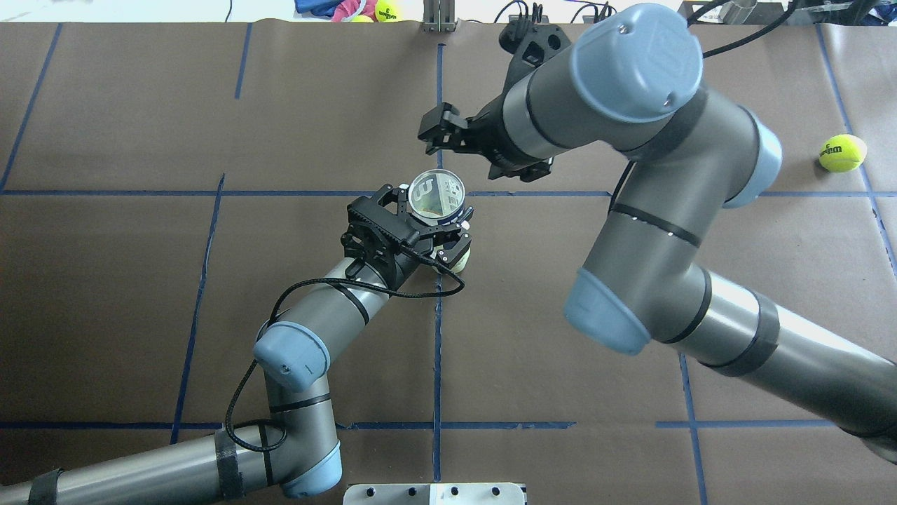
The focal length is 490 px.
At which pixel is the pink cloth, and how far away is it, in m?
(347, 8), 1.160 m
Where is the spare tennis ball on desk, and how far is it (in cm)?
(385, 10), 112.3 cm
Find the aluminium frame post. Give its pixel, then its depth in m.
(439, 15), 0.992 m
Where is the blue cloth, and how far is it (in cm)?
(323, 9), 117.1 cm
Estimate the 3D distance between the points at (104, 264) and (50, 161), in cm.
24.5
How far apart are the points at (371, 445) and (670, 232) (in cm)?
56.2
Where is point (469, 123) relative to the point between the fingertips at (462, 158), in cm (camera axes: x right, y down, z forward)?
0.5, -1.7, -10.5
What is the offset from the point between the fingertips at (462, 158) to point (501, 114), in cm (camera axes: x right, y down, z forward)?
3.2, -1.0, -16.1
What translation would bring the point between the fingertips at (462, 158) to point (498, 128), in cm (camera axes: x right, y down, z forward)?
2.9, 0.2, -16.3
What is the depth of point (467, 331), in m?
0.810
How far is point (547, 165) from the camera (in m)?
0.542
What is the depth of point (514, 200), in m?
0.893
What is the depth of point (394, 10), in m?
1.120
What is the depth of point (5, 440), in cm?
73.7
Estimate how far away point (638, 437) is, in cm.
75.5
